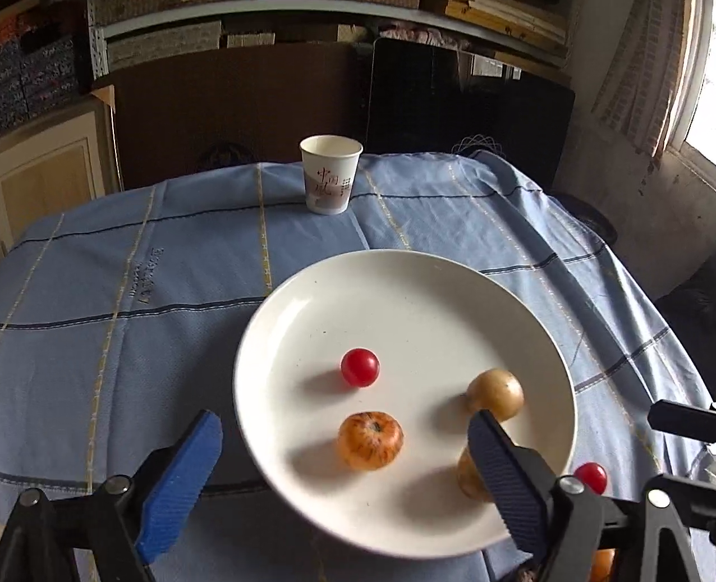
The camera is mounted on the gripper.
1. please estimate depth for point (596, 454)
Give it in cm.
About 22.4cm.
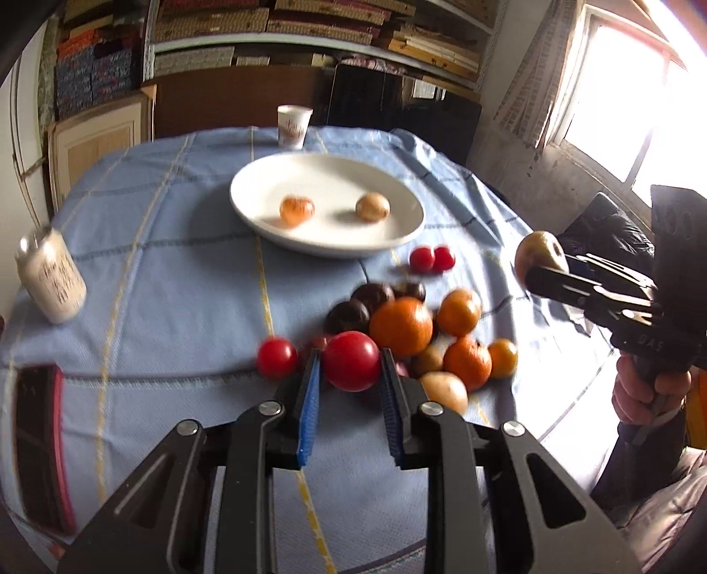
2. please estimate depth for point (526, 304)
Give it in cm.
About 31.8cm.
